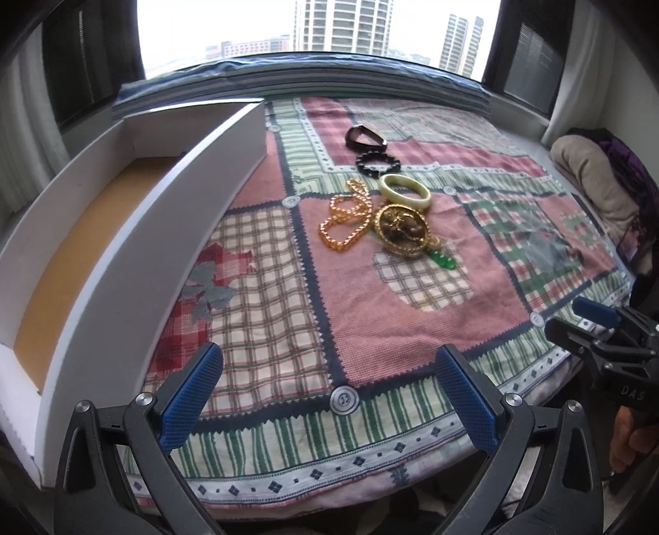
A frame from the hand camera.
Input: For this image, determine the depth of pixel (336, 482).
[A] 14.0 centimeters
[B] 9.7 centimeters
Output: A
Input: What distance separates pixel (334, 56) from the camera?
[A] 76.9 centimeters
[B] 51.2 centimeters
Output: B
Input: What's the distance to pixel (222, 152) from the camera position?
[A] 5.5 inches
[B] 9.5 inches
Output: B
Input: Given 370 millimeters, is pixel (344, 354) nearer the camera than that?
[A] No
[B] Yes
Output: B
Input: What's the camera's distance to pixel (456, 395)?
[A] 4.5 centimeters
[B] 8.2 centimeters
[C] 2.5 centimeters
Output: B
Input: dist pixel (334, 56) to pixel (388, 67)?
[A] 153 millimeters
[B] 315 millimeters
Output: A
